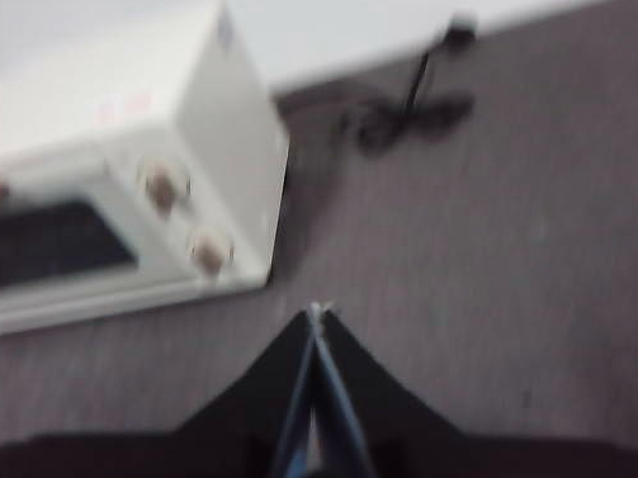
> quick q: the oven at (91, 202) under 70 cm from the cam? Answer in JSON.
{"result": true}
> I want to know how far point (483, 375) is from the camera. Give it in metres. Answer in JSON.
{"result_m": 0.397}
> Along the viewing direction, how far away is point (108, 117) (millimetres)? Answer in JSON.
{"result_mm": 385}
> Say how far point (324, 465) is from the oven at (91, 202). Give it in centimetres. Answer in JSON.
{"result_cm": 36.6}
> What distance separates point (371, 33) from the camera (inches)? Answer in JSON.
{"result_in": 29.9}
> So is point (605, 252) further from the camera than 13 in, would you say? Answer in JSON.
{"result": true}
